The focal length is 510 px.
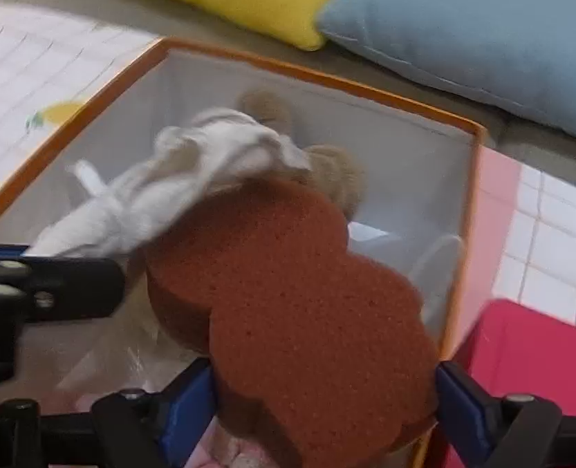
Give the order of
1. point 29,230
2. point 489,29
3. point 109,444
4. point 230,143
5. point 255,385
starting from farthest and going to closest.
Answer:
point 489,29 > point 29,230 > point 230,143 > point 255,385 > point 109,444

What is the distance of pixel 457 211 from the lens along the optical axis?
26.9 cm

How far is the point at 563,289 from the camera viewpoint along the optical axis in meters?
0.349

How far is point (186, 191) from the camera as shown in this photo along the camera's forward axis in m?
0.149

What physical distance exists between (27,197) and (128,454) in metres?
0.203

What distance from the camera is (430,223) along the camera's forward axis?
34.7cm

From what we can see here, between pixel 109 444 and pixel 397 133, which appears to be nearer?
pixel 109 444

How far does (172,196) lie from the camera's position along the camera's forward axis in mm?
150

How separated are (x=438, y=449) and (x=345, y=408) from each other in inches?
2.40

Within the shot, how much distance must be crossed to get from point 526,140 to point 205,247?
0.451m

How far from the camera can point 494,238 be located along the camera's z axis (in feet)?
1.235

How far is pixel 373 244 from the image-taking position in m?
0.359

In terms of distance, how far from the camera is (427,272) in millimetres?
221

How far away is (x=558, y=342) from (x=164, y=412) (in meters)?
0.160

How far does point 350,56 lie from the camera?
0.530 meters

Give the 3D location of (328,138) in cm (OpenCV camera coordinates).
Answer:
(2.6, -6.1, 32.7)

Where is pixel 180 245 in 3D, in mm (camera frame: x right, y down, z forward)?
(-31, 3, 148)

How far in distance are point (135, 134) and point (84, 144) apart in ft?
0.183

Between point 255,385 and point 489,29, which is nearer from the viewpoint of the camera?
point 255,385

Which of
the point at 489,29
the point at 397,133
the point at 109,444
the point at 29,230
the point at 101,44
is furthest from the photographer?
the point at 101,44

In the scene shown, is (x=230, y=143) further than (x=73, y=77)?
No

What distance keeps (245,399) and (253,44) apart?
490 millimetres

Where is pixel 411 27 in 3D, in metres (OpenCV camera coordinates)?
(0.116, -0.200, 0.459)
